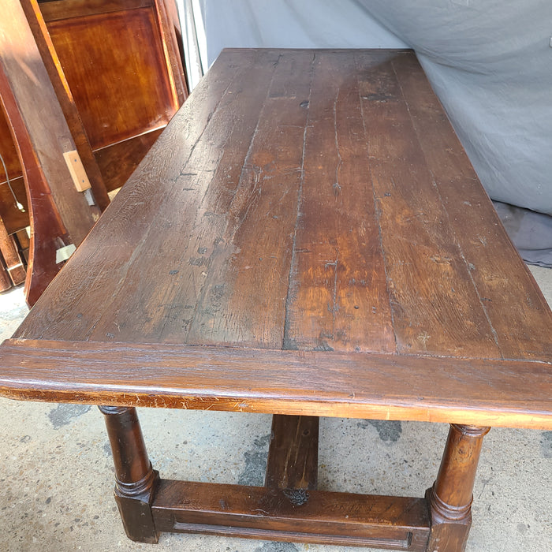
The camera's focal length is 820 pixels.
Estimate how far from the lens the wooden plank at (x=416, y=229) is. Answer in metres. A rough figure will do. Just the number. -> 2.0
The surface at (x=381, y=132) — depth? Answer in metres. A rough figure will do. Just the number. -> 2.5
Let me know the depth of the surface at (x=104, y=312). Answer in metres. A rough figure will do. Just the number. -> 1.8
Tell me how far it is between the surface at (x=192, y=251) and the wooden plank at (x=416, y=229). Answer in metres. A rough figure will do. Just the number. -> 0.6
